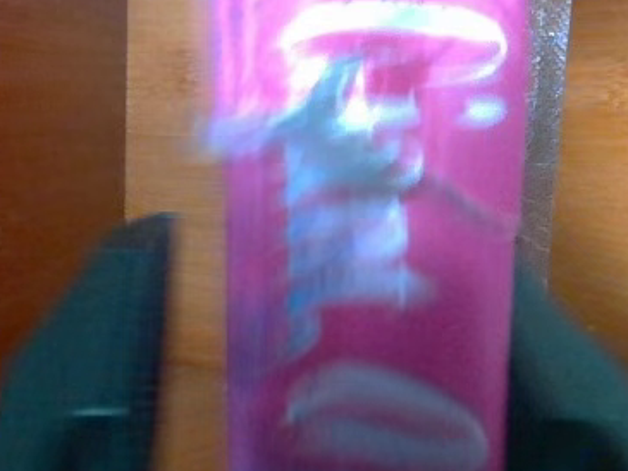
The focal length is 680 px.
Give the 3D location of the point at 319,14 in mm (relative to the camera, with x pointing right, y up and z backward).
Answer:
(0, 21, -62)

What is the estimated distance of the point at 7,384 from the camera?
6.6 cm

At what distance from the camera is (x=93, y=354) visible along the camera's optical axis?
6.7cm

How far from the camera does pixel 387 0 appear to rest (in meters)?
0.062

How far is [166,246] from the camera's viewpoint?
0.087 m

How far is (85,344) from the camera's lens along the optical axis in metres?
0.069

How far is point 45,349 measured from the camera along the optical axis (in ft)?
0.225

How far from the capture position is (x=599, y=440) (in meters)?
0.069

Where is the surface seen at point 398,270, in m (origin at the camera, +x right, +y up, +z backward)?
(0.007, -0.003, -0.064)

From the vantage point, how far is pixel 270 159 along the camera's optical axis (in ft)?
0.210

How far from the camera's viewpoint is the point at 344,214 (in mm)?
63

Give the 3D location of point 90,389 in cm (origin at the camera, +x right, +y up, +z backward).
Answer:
(-2.2, -1.5, -6.4)
